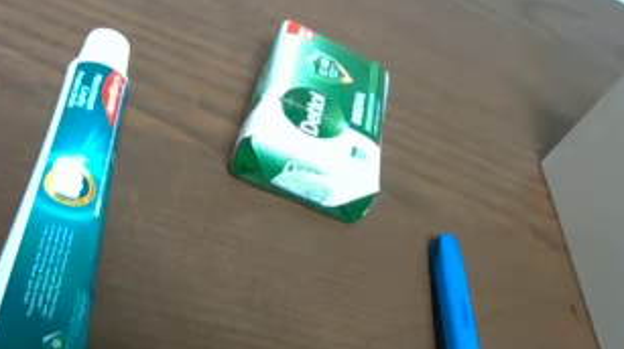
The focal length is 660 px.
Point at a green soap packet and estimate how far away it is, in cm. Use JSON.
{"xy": [309, 143], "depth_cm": 25.5}
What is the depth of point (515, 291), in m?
0.303
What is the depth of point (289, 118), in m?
0.257
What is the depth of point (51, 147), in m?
0.212
